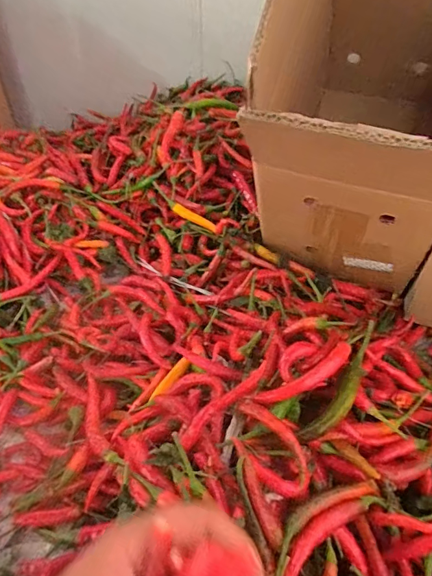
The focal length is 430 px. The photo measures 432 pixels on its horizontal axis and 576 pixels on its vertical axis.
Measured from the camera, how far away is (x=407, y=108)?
520 millimetres

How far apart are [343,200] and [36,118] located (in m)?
0.64

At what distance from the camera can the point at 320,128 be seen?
231 millimetres

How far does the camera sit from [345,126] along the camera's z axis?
22.7cm

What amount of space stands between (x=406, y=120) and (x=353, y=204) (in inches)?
10.92

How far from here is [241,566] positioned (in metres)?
0.17

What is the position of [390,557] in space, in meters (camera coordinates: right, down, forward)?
(0.103, 0.159, 0.251)

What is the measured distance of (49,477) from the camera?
31.2cm

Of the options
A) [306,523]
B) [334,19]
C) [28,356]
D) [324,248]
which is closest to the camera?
[306,523]

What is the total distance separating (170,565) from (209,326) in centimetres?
22.8

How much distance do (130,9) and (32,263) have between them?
487 mm

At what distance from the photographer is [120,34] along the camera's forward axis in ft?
2.33

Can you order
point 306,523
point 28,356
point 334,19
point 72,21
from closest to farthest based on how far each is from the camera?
point 306,523
point 28,356
point 334,19
point 72,21

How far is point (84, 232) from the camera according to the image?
1.598 feet

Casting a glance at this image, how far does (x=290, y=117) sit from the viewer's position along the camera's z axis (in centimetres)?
23.5

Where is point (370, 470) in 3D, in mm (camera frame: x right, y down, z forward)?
(94, 112, 260)

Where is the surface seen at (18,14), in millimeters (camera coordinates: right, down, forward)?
(-319, -441, 687)

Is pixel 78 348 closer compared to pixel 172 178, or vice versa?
pixel 78 348

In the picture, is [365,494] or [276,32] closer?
[365,494]

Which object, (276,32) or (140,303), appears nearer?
(140,303)

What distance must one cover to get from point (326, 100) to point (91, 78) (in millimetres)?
420

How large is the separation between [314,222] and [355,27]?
26.2 cm

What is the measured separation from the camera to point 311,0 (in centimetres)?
46.0
